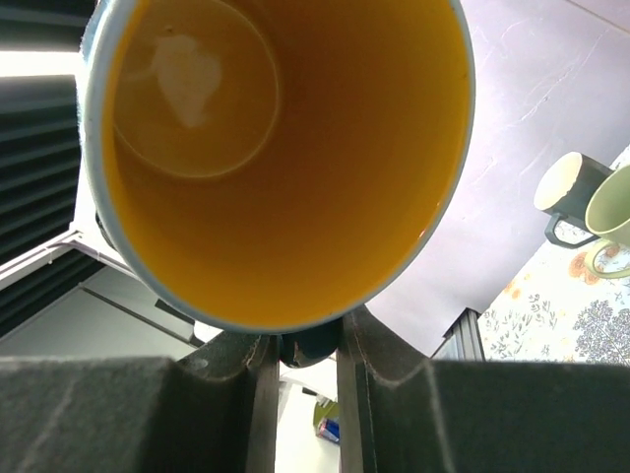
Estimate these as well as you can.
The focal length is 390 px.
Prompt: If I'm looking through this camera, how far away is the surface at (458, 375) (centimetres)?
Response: about 3.3 cm

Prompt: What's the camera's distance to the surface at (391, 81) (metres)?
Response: about 0.113 m

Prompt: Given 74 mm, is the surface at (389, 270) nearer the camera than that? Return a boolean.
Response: false

